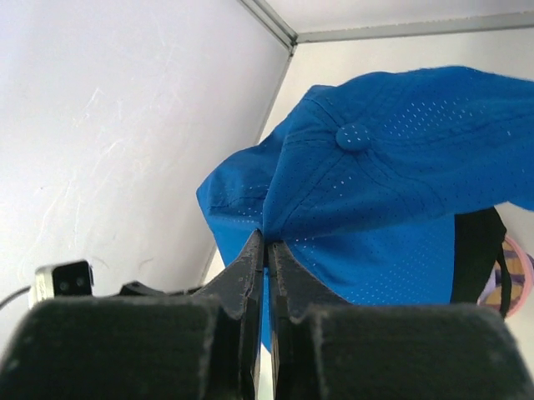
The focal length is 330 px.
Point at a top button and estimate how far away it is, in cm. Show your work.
Position in the image: (353, 137)
Endpoints: (336, 137), (369, 137)
Apparent size = 369 − 336 = 33 px
Real size ≈ 1.7 cm
Depth = focal length × real size / apparent size = 330 × 1.7 / 33 = 17.0 cm
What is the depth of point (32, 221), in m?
0.541
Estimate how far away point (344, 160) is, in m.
0.165
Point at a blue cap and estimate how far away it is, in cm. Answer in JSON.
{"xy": [362, 178], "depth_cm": 16.3}
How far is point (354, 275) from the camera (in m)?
0.176
